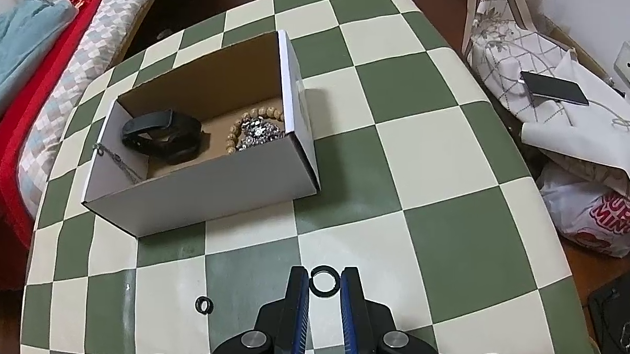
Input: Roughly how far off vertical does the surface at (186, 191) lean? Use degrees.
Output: roughly 2 degrees
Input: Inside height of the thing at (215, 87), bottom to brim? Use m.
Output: roughly 0.071 meters
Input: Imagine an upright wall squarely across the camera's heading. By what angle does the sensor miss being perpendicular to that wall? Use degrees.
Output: roughly 34 degrees
